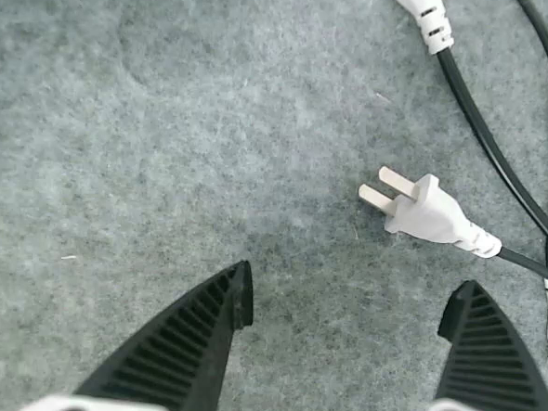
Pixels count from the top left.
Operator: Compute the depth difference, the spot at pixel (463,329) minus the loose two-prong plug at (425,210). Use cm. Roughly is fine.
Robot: approx. -4 centimeters
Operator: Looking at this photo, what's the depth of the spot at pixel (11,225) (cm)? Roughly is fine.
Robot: approx. 14 centimeters
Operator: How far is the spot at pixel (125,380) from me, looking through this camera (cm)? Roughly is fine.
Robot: approx. 8 centimeters
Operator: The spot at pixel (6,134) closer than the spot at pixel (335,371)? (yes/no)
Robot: yes
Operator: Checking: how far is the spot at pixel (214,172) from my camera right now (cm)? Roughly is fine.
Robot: approx. 15 centimeters
